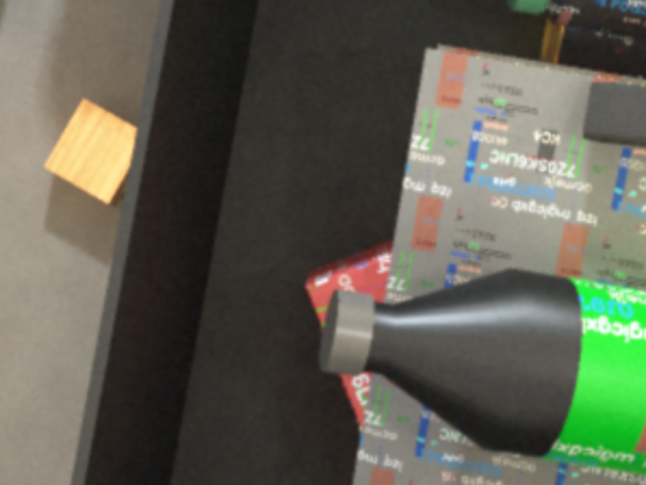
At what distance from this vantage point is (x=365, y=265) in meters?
0.626

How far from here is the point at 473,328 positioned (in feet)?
1.748

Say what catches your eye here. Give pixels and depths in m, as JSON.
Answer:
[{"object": "bottle", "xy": [640, 382], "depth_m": 0.531}, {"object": "block", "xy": [94, 152], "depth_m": 0.713}]

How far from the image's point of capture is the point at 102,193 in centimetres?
71.1

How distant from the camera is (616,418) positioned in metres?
0.532

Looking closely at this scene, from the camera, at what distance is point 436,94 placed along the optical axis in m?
0.585

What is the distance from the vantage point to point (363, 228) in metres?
0.721

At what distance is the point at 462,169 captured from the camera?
1.929ft
